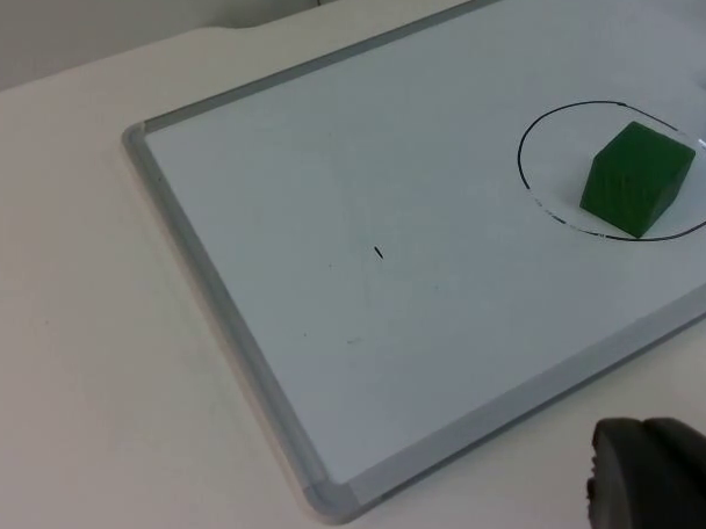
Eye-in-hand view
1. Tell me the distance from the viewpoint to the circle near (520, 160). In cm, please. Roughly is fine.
Looks like 56 cm.
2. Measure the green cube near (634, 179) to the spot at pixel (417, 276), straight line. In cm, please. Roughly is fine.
They're about 16 cm apart.
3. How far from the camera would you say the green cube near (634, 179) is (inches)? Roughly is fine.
18 in from the camera.
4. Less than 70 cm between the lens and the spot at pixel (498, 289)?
Yes.
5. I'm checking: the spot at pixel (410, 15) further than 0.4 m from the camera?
Yes.
